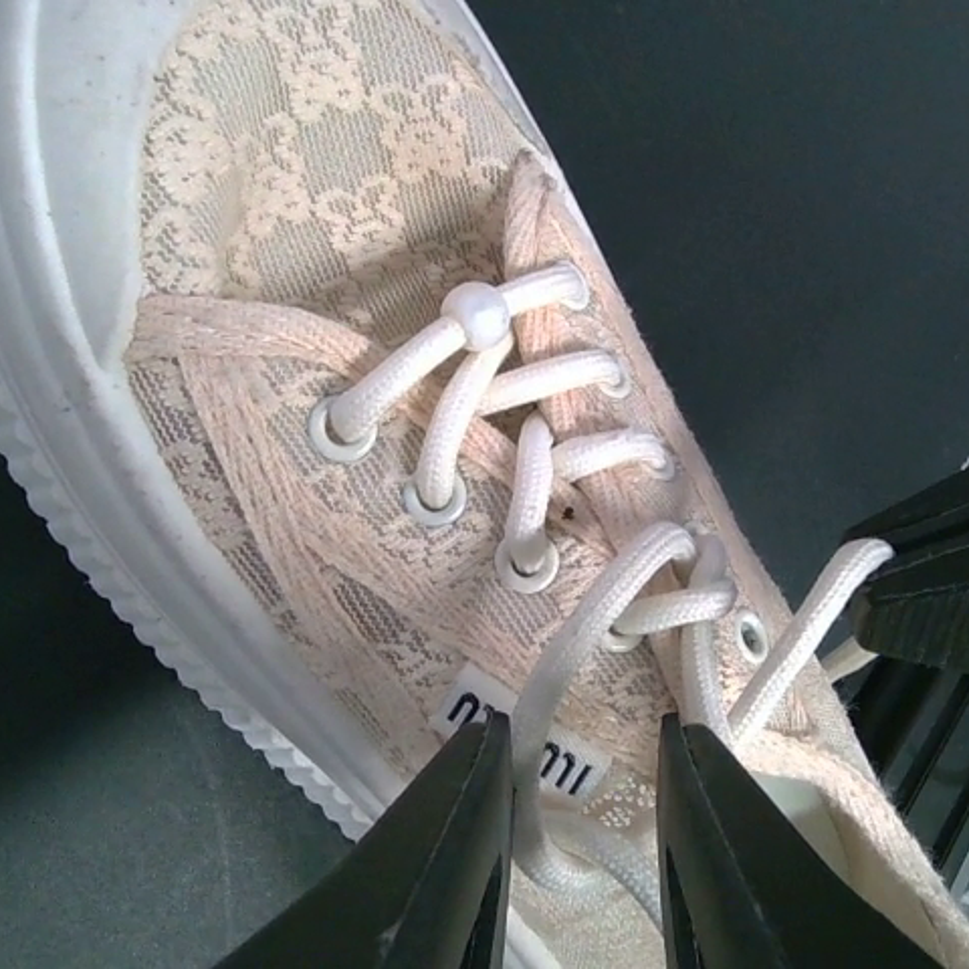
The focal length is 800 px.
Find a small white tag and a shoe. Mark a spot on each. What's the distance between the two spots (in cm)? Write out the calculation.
Small white tag: at (574, 766), depth ≈ 10.9 cm
Shoe: at (305, 362), depth ≈ 10.5 cm
Difference in the image plane ≈ 6.6 cm
Depth difference = 10.9 − 10.5 = 0.4 cm
Distance = √(difference in the image plane² + depth difference²) = √(6.6² + 0.4²) = 6.6 cm
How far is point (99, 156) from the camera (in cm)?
9.3
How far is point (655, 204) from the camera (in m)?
0.210
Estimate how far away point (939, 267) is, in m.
0.293
